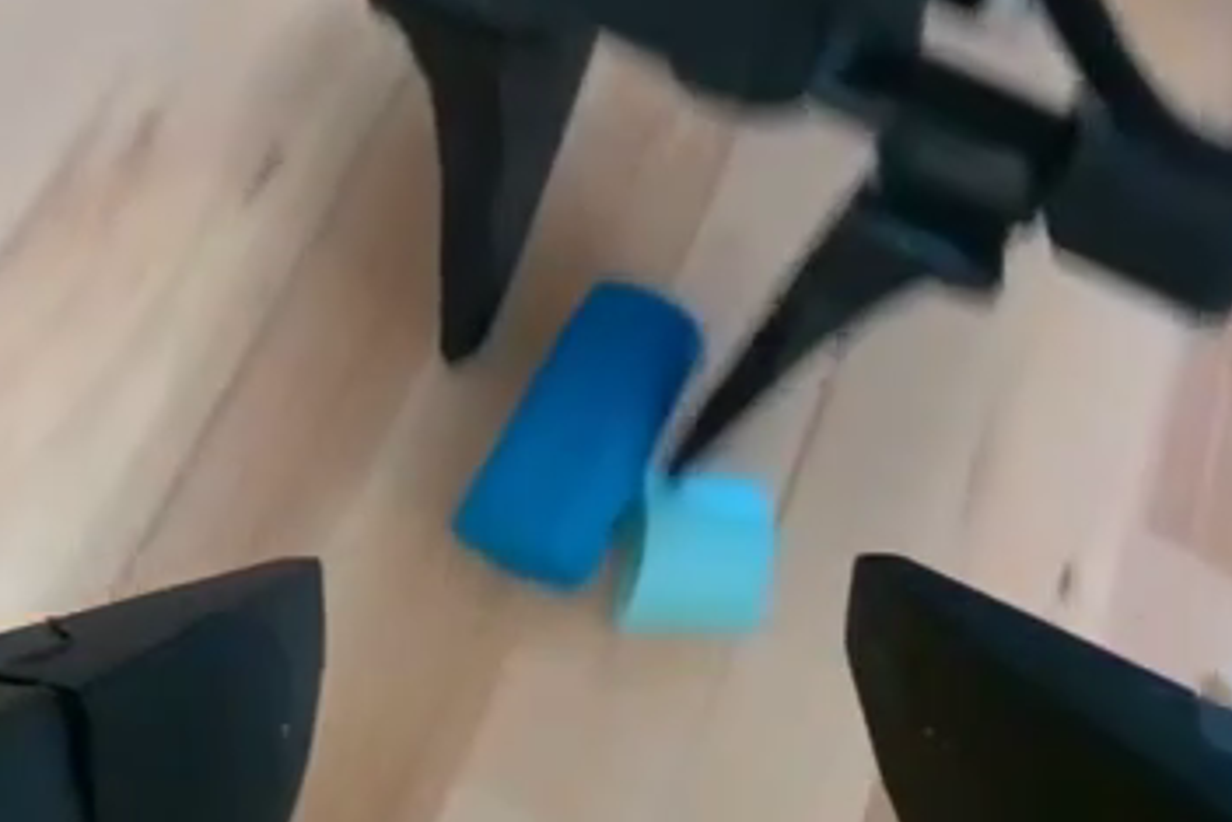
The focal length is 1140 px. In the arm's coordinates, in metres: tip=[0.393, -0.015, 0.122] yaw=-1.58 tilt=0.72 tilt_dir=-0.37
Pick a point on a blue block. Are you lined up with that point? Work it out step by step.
Blue block: at (554, 491)
Where the gripper would land if it went straight down: (351, 703)
Offset right in the picture ≈ 0.035 m
Offset up in the picture ≈ 0.040 m
Picture right, in the arm's axes = (cos(yaw), sin(yaw)) = (cos(-1.58), sin(-1.58)) = (-0.009, -1.000)
Picture up, in the arm's axes = (-sin(yaw), cos(yaw)) = (1.000, -0.009)
Move = offset right × picture right + offset up × picture up = 0.035 × (-0.009, -1.000) + 0.040 × (1.000, -0.009) = (0.040, -0.035) m
Goal = tip + move = (0.393, -0.015) + (0.040, -0.035) = (0.433, -0.050) m
Distance to move = √(0.040² + (-0.035)²) = 0.053 m
Lined up (within 0.02 m)? 0.053 ≥ 0.02, so no
